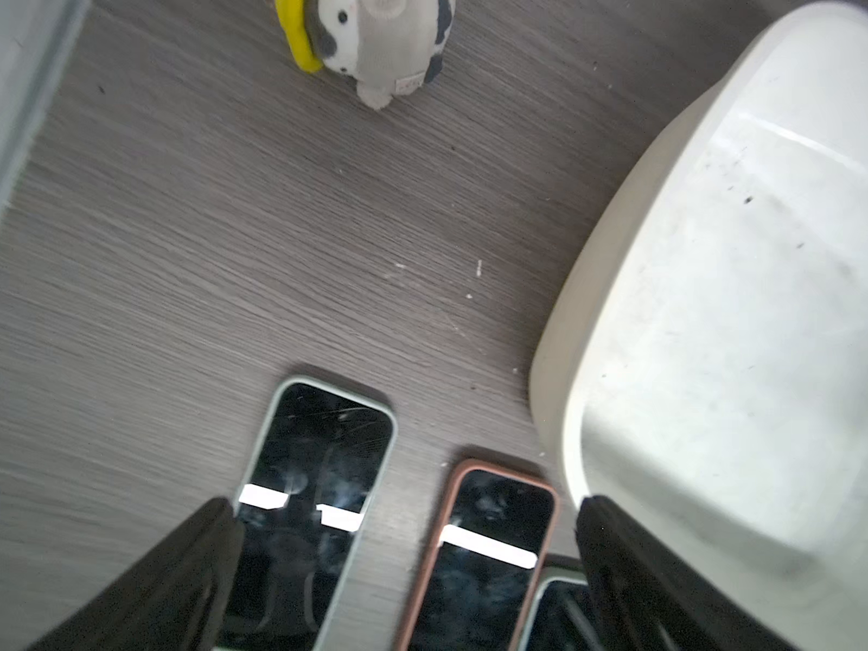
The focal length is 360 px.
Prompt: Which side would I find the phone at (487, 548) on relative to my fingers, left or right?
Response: For alignment with the phone at (487, 548), the direction of travel is right.

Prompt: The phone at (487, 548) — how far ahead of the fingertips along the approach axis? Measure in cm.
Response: Counting only the direction the gripper points, the phone at (487, 548) is ahead of the jaw tips by 8.2cm.

